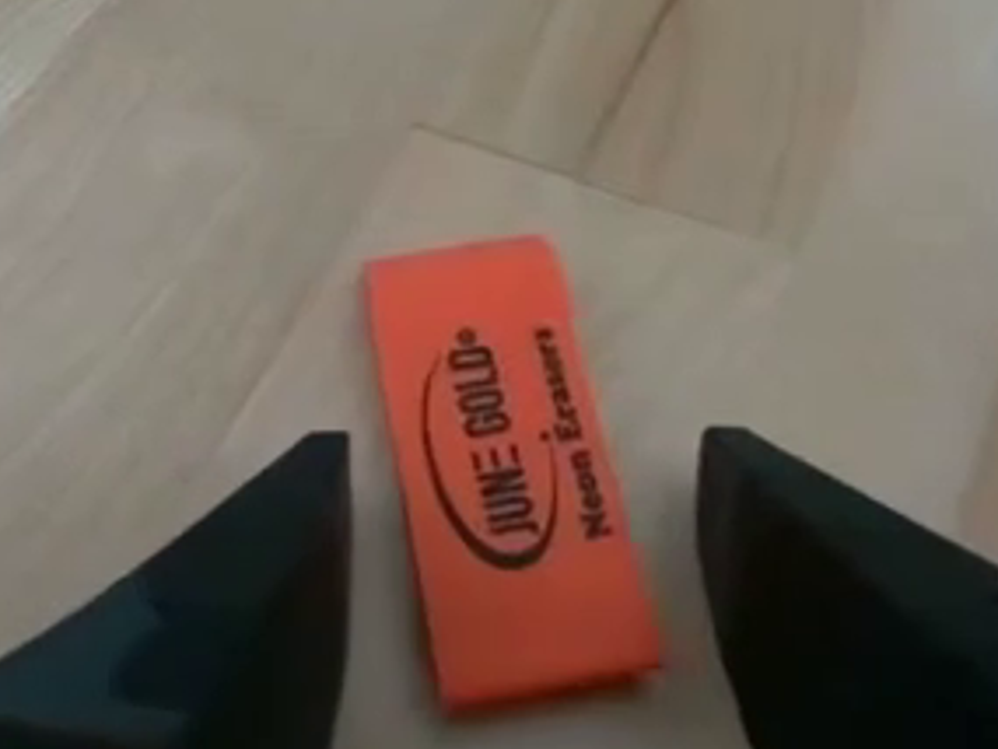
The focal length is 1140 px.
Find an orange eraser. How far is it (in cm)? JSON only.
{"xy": [527, 561], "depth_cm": 10.2}
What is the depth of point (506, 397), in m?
0.11
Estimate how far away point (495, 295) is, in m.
0.12
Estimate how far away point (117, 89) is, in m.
0.14
